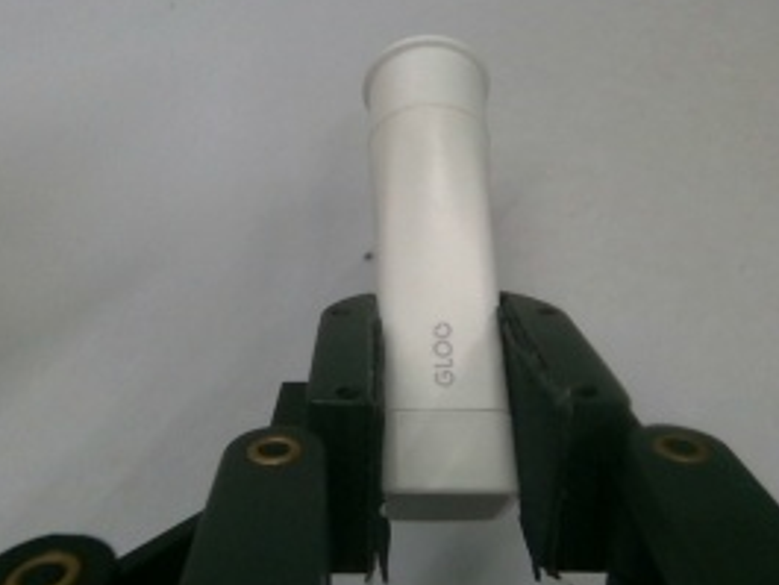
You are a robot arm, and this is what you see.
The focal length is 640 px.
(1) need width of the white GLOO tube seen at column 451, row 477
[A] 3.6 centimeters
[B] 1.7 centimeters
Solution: [B] 1.7 centimeters
